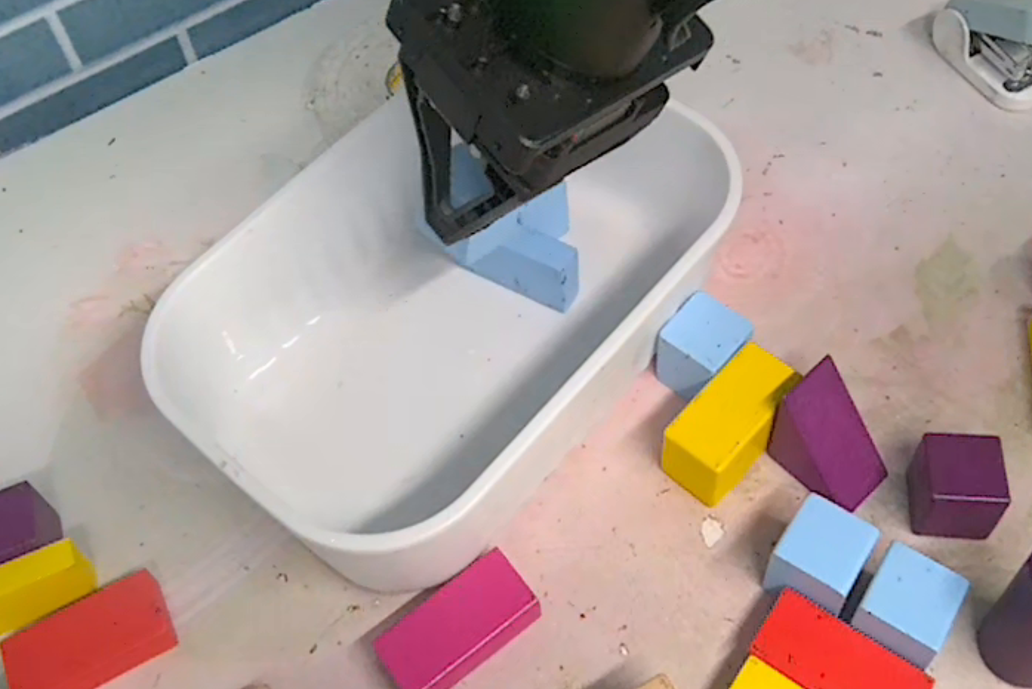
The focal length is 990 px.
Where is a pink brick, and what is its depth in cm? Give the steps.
Location: (483, 605)
Edges: (391, 678), (522, 580)
Span in the image = √((522 - 391)² + (678 - 580)²) = 164 px
Actual span ≈ 5.8 cm
Depth = focal length · actual span / span in the image = 990 · 5.8 / 164 = 35.0 cm
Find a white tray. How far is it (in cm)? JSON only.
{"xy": [375, 388], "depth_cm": 44.4}
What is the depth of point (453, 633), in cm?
37.1
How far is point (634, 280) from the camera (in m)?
0.468
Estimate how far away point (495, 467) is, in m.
0.354
